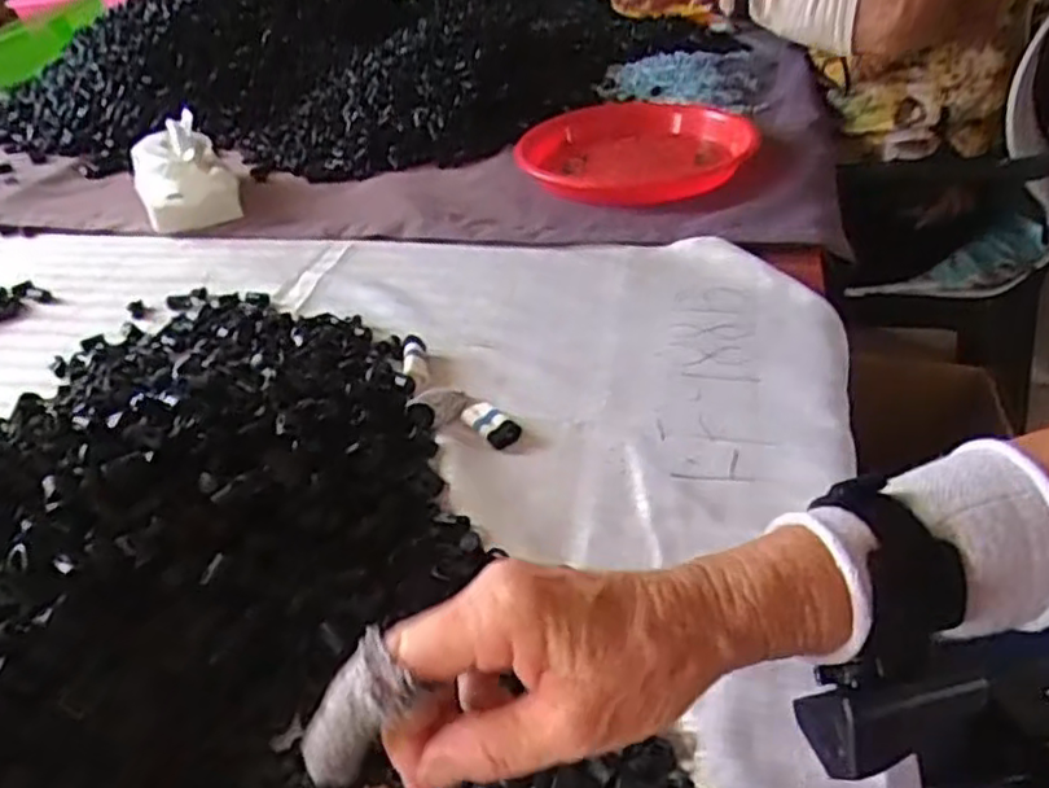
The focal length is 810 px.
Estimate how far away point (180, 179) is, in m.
0.786
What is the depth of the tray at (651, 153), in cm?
73.7
